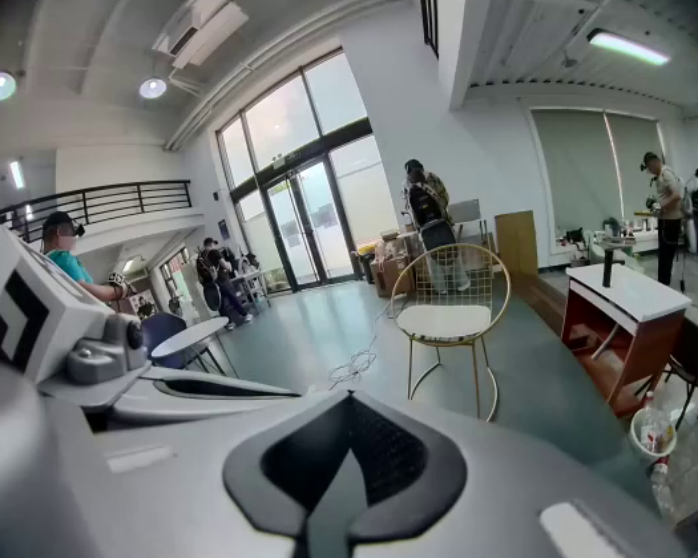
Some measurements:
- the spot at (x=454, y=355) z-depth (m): 1.2
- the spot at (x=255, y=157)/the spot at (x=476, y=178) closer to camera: spot at (x=476, y=178)
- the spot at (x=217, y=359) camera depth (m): 2.1
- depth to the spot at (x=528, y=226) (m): 2.3
